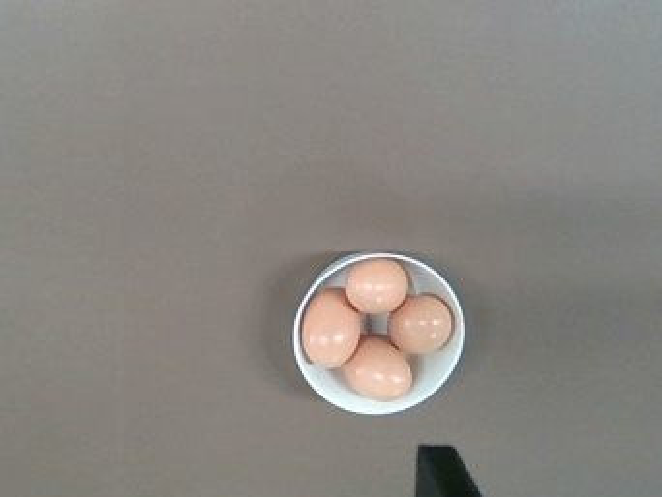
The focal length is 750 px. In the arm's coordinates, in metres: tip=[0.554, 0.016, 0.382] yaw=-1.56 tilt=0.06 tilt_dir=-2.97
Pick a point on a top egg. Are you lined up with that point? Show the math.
Top egg: at (378, 283)
Going straight down, the gripper lands at: (226, 179)
Offset right in the picture ~ 0.100 m
Offset up in the picture ~ -0.064 m
Picture right, in the arm's axes = (cos(yaw), sin(yaw)) = (cos(-1.56), sin(-1.56)) = (0.011, -1.000)
Picture up, in the arm's axes = (-sin(yaw), cos(yaw)) = (1.000, 0.011)
Move = offset right * picture right + offset up * picture up = 0.100 * (0.011, -1.000) + (-0.064) * (1.000, 0.011) = (-0.063, -0.101) m
New position = tip + move = (0.554, 0.016) + (-0.063, -0.101) = (0.491, -0.085) m
Distance to move = sqrt((-0.063)**2 + (-0.101)**2) = 0.119 m
Lined up (within 0.02 m)? 0.119 >= 0.02, so no
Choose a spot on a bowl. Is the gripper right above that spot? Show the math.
Bowl: at (430, 368)
Going straight down, the gripper lands at: (226, 179)
Offset right in the picture ~ 0.145 m
Offset up in the picture ~ -0.137 m
Picture right, in the arm's axes = (cos(yaw), sin(yaw)) = (cos(-1.56), sin(-1.56)) = (0.011, -1.000)
Picture up, in the arm's axes = (-sin(yaw), cos(yaw)) = (1.000, 0.011)
Move = offset right * picture right + offset up * picture up = 0.145 * (0.011, -1.000) + (-0.137) * (1.000, 0.011) = (-0.135, -0.147) m
New position = tip + move = (0.554, 0.016) + (-0.135, -0.147) = (0.419, -0.131) m
Distance to move = sqrt((-0.135)**2 + (-0.147)**2) = 0.200 m
Lined up (within 0.02 m)? 0.200 >= 0.02, so no
